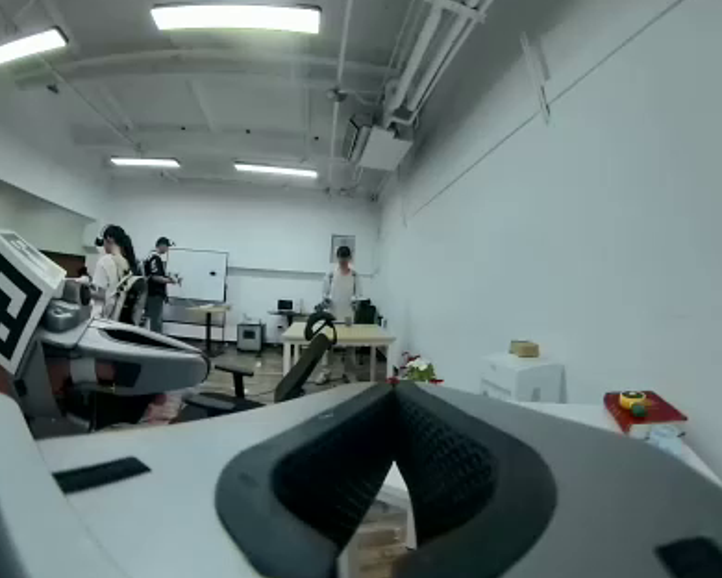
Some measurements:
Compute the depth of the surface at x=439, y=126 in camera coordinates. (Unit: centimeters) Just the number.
276.9
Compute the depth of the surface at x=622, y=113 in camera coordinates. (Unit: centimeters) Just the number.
70.7
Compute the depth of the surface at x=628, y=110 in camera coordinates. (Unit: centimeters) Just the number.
67.5
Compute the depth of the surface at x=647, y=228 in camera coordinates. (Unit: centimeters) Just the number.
70.0
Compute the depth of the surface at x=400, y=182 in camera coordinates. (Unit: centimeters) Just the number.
435.5
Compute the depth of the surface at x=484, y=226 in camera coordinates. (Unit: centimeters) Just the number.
190.9
